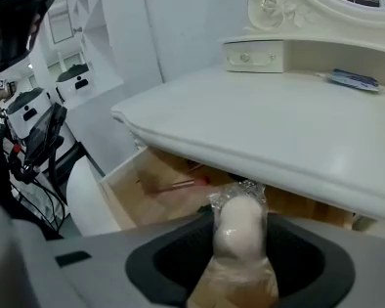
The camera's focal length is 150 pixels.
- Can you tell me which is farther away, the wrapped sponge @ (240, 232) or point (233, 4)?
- Point (233, 4) is the more distant one.
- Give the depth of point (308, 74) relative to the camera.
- Approximately 24.7 centimeters.
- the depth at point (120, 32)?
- I'd estimate 64.3 centimeters.
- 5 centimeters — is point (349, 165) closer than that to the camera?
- no
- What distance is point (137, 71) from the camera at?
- Point (137, 71) sits about 79.8 centimeters away.
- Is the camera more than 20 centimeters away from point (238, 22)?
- yes
